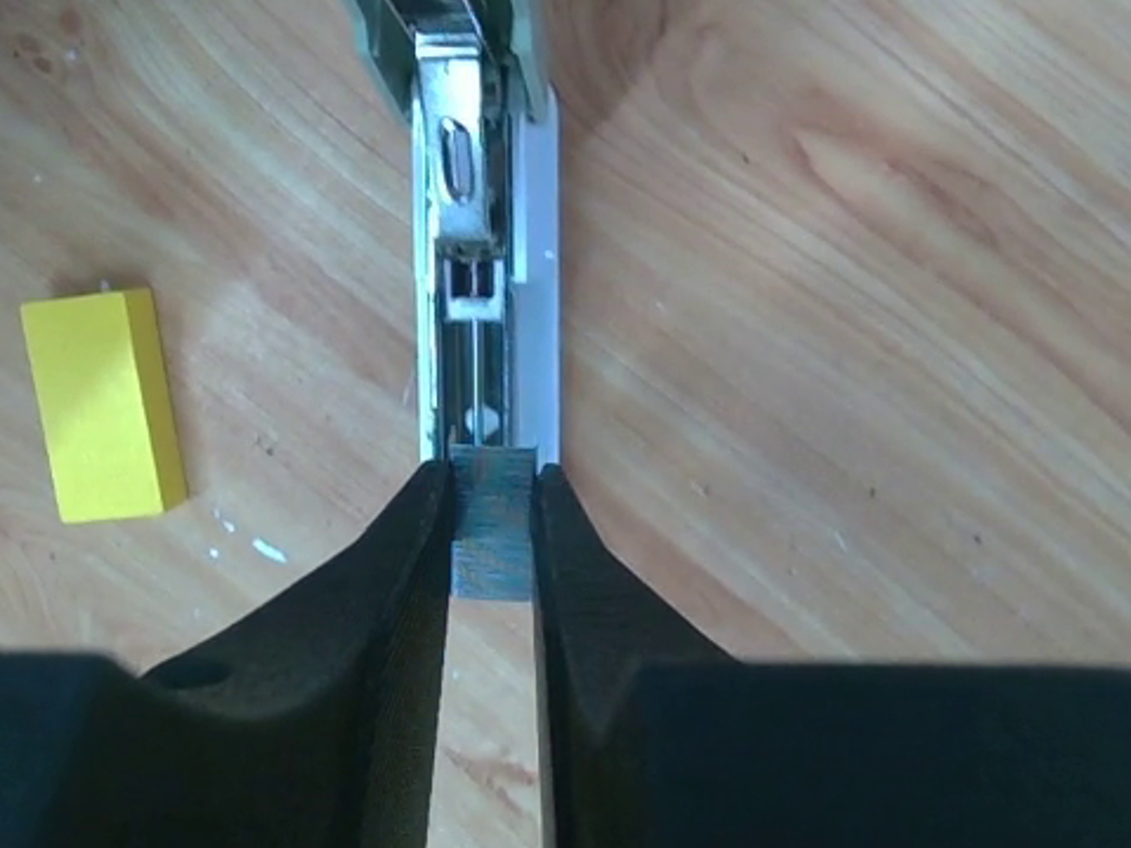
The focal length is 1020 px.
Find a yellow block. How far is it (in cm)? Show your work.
Location: (95, 336)
Edge pixels: (85, 295), (124, 518)
Size in the image = √((124 − 85)² + (518 − 295)²) = 226 px
Physical size ≈ 5.0 cm
Distance from the camera = focal length × physical size / size in the image = 1020 × 5.0 / 226 = 22.6 cm
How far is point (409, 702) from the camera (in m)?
0.091
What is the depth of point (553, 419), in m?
0.213
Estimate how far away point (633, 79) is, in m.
0.210
